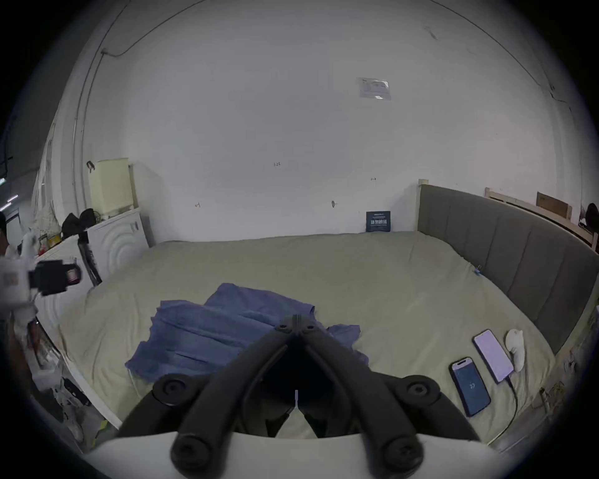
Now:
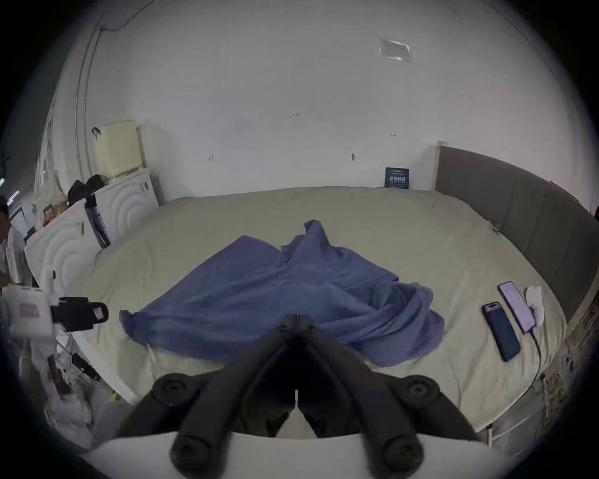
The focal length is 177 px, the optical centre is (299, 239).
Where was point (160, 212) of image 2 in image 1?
[150, 254]
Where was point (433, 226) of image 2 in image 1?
[408, 277]
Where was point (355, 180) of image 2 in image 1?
[336, 226]
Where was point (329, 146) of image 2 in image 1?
[310, 194]
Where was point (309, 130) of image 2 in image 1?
[290, 179]
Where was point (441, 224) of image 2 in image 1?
[417, 275]
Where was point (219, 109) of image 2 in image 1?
[205, 156]
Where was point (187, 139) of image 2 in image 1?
[175, 183]
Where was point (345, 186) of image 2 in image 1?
[326, 233]
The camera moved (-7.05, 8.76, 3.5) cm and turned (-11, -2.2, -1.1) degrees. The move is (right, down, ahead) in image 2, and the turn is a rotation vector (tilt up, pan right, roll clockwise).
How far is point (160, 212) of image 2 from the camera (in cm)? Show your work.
In image 1: (150, 254)
Lens distortion: too large to triangulate
Depth ~ 96.7 cm
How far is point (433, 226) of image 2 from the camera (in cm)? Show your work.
In image 1: (408, 277)
Lens distortion: too large to triangulate
Depth ~ 51.9 cm
